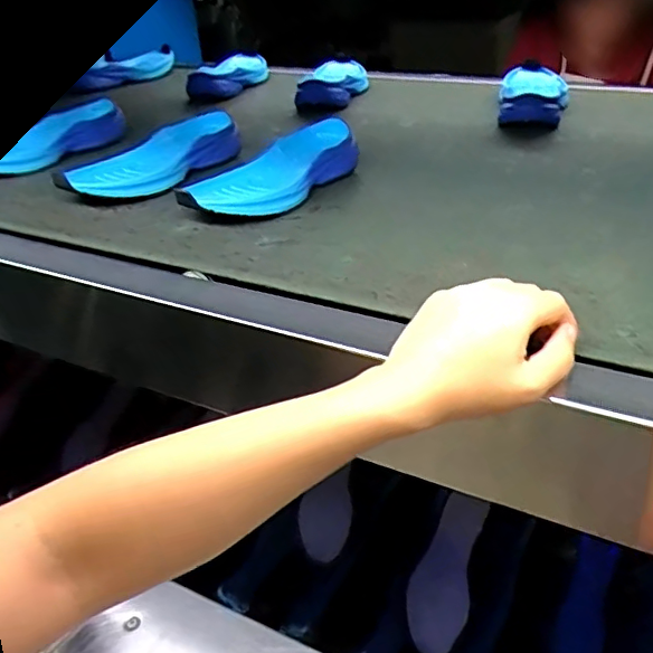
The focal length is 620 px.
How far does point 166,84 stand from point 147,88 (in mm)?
32

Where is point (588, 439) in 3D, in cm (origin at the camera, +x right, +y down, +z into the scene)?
(28.7, 12.4, 68.3)

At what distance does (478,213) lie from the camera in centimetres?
56.2

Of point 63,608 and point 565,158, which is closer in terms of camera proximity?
point 63,608

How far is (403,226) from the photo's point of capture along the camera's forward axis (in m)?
0.566

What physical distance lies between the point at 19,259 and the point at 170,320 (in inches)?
5.93

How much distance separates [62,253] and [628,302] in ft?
1.469

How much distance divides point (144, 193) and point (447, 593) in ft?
1.761

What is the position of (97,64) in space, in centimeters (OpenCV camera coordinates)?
(-37.9, -43.5, 103.4)

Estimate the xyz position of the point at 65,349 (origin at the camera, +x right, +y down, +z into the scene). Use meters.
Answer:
(-0.238, 0.021, 0.569)

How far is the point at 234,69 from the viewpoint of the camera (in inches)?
36.82

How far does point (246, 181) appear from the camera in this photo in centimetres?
57.6

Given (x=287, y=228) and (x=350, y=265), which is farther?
(x=287, y=228)

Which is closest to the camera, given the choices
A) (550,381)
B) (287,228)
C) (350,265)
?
(550,381)

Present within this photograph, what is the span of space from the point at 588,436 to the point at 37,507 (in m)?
0.573

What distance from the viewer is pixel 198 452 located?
1.070 ft

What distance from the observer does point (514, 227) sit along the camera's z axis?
53.2 cm

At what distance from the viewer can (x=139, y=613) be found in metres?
0.685

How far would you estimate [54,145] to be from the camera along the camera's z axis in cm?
74.9

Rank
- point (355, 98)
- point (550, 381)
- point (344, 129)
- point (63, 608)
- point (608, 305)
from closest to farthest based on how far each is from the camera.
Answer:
point (63, 608) → point (550, 381) → point (608, 305) → point (344, 129) → point (355, 98)

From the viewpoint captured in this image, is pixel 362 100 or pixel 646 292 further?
pixel 362 100

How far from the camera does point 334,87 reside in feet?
2.615

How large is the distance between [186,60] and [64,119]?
1.292ft
